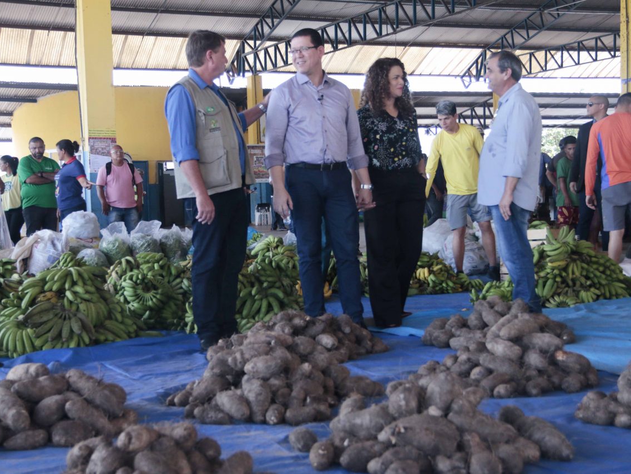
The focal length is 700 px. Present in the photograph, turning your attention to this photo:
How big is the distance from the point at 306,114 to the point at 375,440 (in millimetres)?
2407

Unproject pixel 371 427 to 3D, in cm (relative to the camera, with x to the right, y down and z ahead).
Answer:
(18, 60, 219)

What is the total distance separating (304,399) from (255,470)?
0.57 m

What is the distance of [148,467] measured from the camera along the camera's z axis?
181 centimetres

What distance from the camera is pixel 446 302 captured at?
585 centimetres

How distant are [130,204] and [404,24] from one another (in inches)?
510

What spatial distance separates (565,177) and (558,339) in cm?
740

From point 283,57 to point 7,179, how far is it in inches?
458

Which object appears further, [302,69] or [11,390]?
[302,69]

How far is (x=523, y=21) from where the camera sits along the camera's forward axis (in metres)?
20.1

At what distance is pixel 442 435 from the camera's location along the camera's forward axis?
6.58ft

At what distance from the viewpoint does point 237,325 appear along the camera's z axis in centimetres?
464

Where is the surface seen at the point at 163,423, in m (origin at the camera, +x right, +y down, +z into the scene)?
(-0.48, 0.59, 2.21)

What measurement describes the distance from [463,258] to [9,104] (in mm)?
19793

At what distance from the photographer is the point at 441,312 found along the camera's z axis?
5139 millimetres

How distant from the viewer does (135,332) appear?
468cm

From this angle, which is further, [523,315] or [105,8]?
[105,8]

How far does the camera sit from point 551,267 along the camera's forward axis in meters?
5.43

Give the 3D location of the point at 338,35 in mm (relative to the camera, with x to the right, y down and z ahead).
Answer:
(643, -5708, 19719)

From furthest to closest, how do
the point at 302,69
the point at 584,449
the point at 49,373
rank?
the point at 302,69 → the point at 49,373 → the point at 584,449

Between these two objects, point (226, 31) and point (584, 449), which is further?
point (226, 31)

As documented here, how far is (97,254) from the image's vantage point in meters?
6.54

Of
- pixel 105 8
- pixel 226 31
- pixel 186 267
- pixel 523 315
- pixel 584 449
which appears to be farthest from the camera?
pixel 226 31
